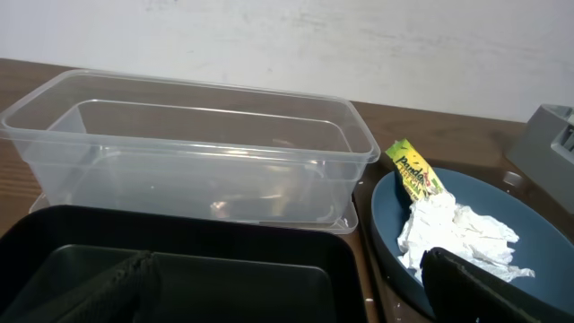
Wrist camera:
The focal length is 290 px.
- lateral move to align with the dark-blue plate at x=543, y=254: 0.259 meters to the right
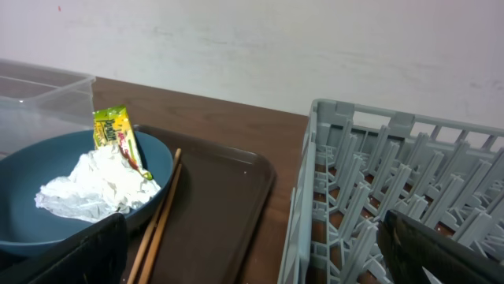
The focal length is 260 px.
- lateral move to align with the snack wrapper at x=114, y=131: 0.192 meters to the left
